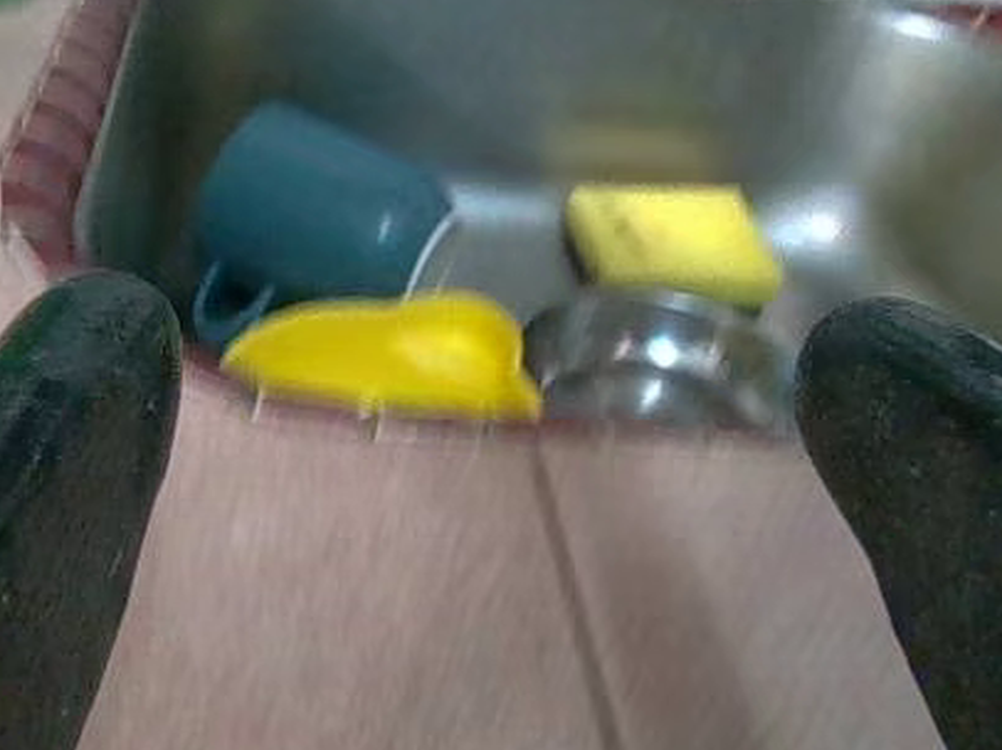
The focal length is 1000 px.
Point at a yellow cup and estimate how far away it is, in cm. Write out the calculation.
Pixel: (381, 354)
Endpoints: (228, 346), (524, 358)
Apparent span = √((524 - 228)² + (358 - 346)²) = 296 px
Actual span ≈ 10.4 cm
Depth = focal length × actual span / apparent span = 1000 × 10.4 / 296 = 35.1 cm
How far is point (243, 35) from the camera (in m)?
0.429
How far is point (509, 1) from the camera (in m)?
0.466
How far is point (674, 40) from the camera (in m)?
0.487
